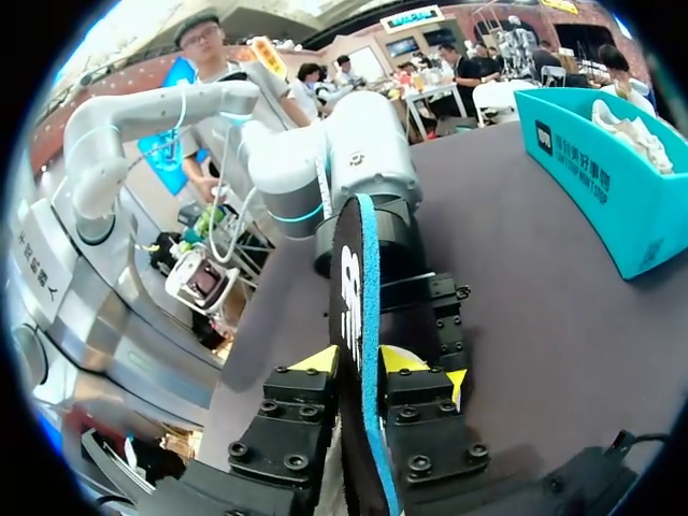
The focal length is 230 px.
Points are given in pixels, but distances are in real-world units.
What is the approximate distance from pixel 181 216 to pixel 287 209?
2.023 metres

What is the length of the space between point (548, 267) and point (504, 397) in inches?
6.19

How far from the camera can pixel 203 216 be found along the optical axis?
1567mm

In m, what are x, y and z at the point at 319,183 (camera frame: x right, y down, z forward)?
(-0.045, -0.092, 0.242)

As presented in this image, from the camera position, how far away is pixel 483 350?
0.616ft

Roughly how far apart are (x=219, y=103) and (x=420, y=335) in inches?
23.40

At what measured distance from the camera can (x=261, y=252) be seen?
2083mm

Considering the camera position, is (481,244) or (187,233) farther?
(187,233)

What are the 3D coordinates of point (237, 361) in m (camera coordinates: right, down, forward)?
(-0.226, 0.180, 0.347)

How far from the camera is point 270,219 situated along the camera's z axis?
30.94 inches

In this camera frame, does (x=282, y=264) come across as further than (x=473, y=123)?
No

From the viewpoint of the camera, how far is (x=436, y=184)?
41.7 cm

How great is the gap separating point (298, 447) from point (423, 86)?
264.6 centimetres

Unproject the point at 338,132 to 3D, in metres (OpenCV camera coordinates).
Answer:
(-0.025, -0.155, 0.234)

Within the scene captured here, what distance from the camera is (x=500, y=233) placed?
267 millimetres

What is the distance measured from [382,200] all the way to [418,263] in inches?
2.57

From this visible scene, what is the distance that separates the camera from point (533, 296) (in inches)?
7.50

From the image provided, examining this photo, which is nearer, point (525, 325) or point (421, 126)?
point (525, 325)

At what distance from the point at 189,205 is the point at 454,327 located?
7.309ft

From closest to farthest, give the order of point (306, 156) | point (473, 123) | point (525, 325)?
point (525, 325), point (306, 156), point (473, 123)

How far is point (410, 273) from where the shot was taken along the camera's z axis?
0.607 feet

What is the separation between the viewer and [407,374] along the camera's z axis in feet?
0.268

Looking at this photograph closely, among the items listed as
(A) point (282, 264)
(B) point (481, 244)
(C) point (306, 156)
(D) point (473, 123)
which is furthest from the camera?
(D) point (473, 123)
